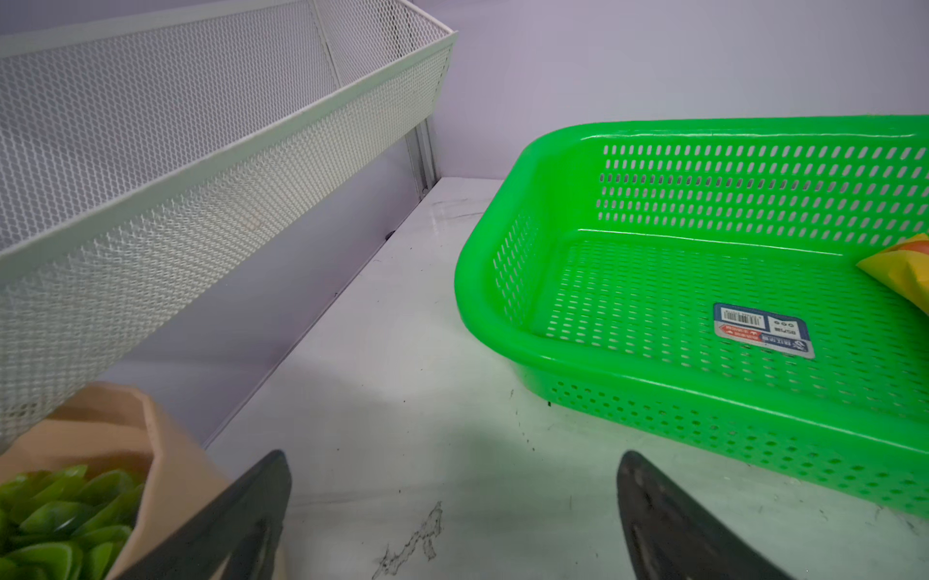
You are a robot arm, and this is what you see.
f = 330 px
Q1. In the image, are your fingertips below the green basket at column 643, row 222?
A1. Yes.

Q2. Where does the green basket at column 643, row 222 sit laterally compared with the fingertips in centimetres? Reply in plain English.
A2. The arm's lateral step to align the jaws with the green basket is 19.0 cm to the right.

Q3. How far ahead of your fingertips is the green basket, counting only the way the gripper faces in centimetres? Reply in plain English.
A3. Counting only the direction the gripper points, the green basket is ahead of the jaw tips by 25.3 cm.

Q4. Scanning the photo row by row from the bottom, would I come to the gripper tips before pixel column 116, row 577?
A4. No.

